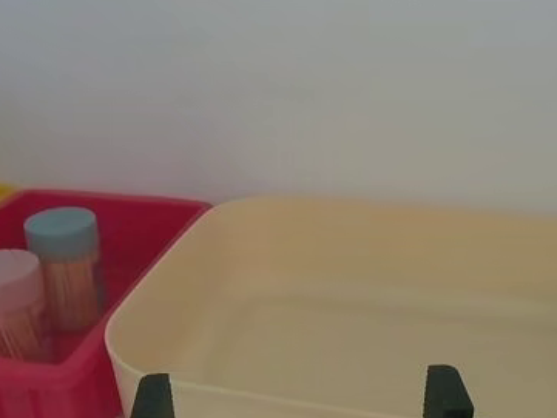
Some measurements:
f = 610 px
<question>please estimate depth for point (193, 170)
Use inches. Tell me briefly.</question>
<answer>I'd say 21.3 inches.</answer>
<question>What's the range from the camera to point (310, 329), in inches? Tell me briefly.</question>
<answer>About 18.1 inches from the camera.</answer>
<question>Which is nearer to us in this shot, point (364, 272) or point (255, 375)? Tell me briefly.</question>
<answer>The nearer one is point (255, 375).</answer>
